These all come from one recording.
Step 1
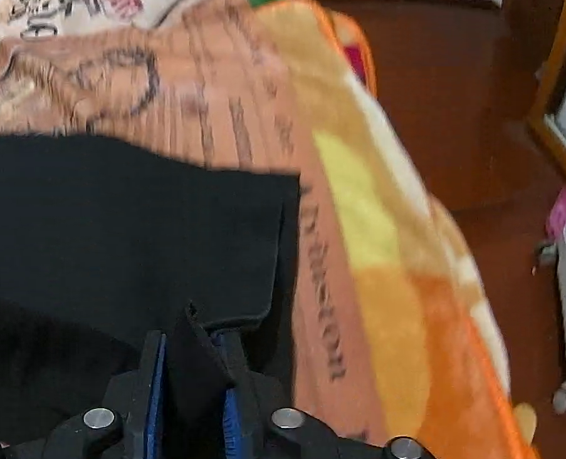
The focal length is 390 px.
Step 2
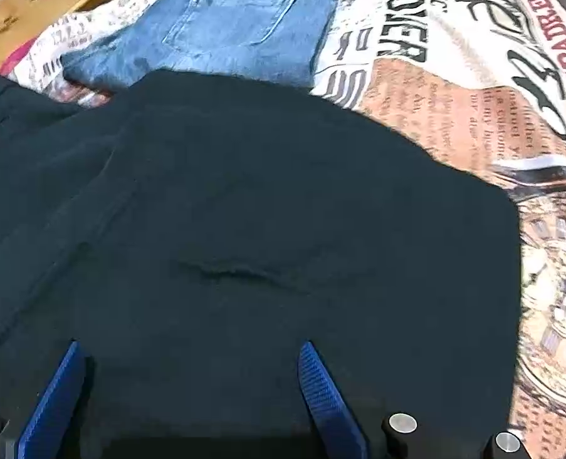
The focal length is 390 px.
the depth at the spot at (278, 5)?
0.352 metres
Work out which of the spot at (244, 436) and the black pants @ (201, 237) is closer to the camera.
The spot at (244, 436)
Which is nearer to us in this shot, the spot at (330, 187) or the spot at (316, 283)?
The spot at (316, 283)
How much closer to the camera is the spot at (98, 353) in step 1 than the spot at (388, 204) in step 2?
0.048 metres
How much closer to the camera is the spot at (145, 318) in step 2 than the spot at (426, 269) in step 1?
0.075 metres
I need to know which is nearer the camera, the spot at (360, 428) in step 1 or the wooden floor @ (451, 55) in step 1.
The spot at (360, 428) in step 1
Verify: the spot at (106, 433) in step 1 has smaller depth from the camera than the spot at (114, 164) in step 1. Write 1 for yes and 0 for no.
1
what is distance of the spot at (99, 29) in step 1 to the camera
0.356 metres
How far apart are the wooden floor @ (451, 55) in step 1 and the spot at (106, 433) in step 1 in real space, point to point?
1.663 metres
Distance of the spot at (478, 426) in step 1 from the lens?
0.159 metres
